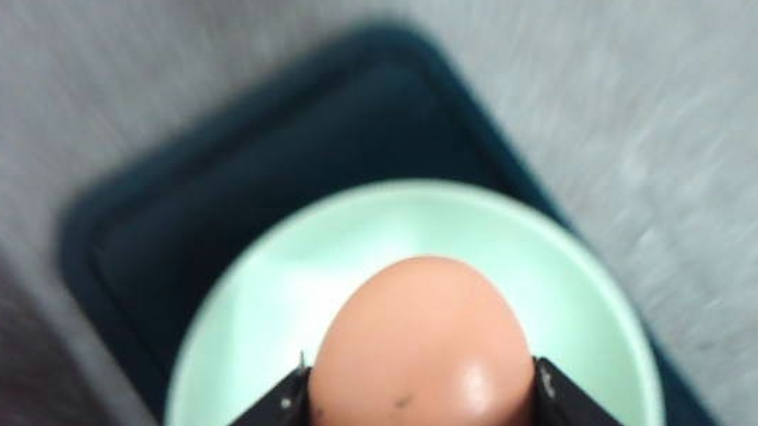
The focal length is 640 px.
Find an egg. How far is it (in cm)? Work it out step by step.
Pixel: (421, 409)
Edge pixels: (311, 412), (529, 412)
Size in pixels = 529 - 311 = 218 px
Real size ~ 3.8 cm
Distance from the camera = focal length * real size / size in pixels = 640 * 3.8 / 218 = 11.2 cm
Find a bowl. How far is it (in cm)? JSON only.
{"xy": [584, 331], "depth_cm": 19.2}
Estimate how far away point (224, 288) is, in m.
0.178
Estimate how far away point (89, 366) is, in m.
0.224
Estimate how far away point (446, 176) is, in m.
0.243
